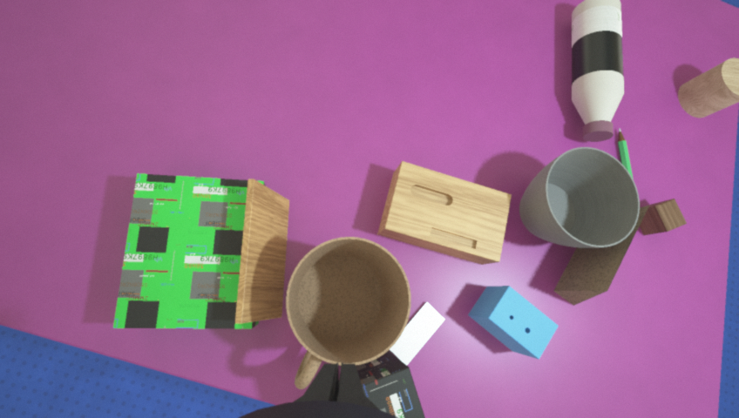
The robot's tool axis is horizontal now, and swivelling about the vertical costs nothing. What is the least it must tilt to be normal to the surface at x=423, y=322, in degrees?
90
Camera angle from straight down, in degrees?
15
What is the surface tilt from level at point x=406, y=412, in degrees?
0
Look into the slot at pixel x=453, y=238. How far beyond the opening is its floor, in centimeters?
0.4
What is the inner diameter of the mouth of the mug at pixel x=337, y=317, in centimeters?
9.1
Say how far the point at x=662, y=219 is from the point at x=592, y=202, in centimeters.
8.4
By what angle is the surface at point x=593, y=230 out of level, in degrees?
75
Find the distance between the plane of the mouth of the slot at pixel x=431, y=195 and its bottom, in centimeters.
0.6
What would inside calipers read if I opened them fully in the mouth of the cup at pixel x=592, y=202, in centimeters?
9.6
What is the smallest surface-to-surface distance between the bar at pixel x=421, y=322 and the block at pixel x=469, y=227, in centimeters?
5.4
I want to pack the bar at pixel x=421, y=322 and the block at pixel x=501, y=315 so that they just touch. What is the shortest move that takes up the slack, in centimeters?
2.7
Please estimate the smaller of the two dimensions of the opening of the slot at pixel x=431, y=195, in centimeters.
1.2
